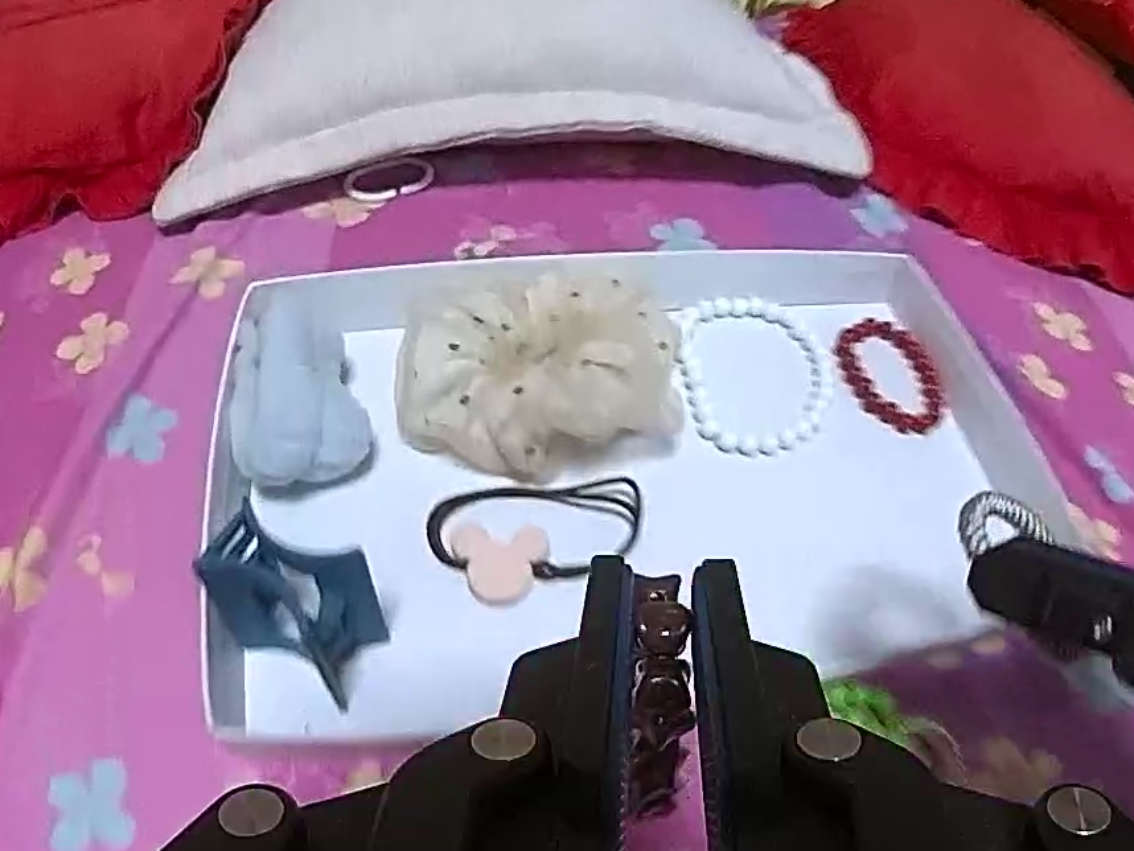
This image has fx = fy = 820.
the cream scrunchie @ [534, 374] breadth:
0.118 metres
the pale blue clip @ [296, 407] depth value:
0.274 metres
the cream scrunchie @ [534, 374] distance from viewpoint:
0.309 metres
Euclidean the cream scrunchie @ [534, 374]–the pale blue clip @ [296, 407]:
0.091 metres
